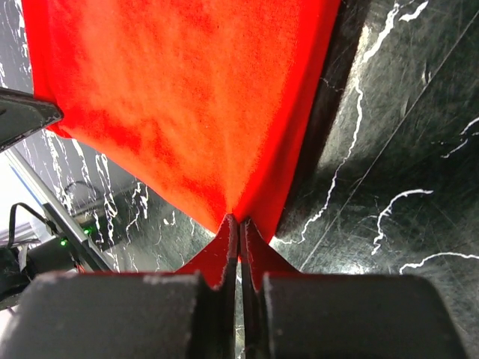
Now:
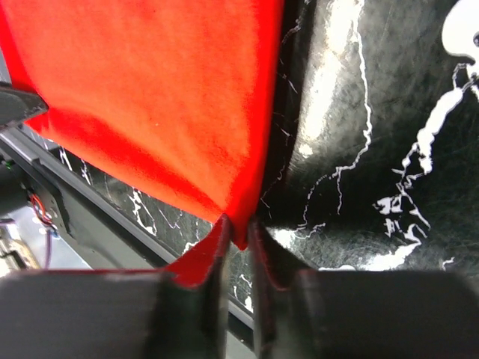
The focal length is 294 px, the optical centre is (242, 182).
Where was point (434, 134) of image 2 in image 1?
out of view
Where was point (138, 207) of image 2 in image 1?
hidden
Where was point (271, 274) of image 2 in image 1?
on the gripper
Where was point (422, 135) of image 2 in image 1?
out of view
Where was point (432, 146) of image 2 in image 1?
out of view
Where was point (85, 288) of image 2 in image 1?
on the gripper
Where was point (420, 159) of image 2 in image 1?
out of view
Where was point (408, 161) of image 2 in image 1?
out of view
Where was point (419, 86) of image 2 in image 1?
out of view
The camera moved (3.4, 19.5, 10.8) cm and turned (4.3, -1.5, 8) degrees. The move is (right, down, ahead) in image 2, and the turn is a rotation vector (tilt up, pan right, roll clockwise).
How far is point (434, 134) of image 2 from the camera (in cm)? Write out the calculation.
In image 1: out of view, so can't triangulate
Depth: about 8.7 cm
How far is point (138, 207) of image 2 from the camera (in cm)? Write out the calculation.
In image 1: hidden, so can't triangulate
Depth: about 23.3 cm
